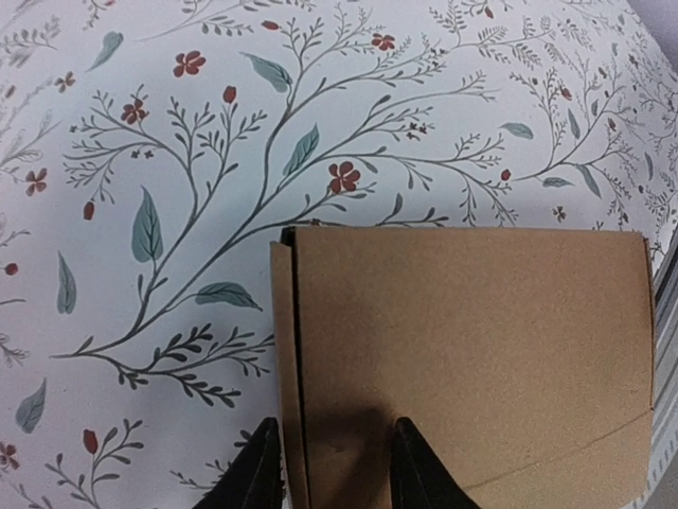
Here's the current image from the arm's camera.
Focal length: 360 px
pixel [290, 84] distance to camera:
16.1 centimeters
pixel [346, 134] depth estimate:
16.3 centimeters
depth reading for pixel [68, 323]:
12.2 centimeters
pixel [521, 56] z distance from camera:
20.3 centimeters
